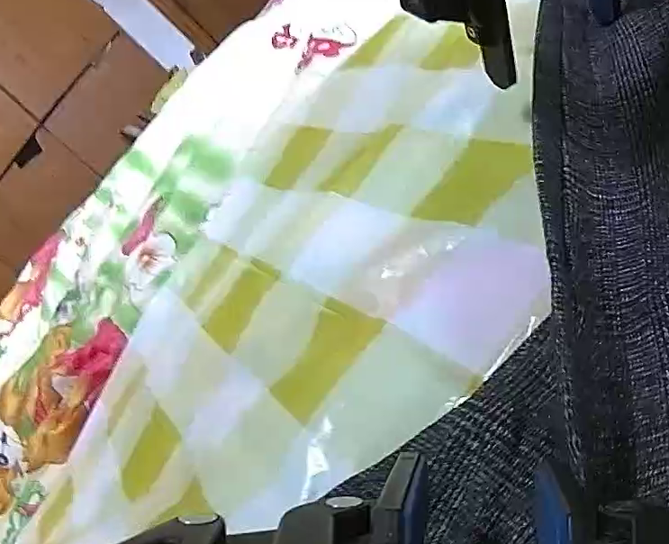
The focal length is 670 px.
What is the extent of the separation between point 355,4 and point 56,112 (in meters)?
1.645

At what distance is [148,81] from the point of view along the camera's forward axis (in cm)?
211.9

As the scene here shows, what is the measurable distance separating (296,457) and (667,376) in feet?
0.505

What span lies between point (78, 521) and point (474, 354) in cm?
30.4

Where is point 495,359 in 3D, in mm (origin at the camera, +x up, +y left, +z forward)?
(-30, -55, 225)

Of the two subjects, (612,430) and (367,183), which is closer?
(612,430)

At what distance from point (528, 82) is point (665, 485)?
23.7 centimetres

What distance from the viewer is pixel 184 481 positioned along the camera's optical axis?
0.320m

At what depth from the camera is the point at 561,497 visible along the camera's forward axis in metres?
0.109

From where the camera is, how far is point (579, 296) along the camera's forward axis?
7.78 inches

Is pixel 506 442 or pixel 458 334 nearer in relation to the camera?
pixel 506 442

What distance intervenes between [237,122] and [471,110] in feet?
1.196

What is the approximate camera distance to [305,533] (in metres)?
0.095

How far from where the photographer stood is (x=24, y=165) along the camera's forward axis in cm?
198.9

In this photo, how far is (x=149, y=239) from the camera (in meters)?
0.617

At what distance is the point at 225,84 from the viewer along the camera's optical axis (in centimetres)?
83.4

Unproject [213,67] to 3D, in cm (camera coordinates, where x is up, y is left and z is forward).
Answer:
(30.5, 18.9, 97.8)

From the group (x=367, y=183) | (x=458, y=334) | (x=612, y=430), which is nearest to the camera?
(x=612, y=430)

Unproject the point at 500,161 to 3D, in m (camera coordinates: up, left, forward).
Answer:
(0.051, -0.075, 0.303)

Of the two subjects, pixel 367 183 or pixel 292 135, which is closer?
pixel 367 183

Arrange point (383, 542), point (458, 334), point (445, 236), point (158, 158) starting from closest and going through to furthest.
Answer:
1. point (383, 542)
2. point (458, 334)
3. point (445, 236)
4. point (158, 158)

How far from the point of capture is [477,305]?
0.251 meters

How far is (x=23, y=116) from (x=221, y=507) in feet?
6.643
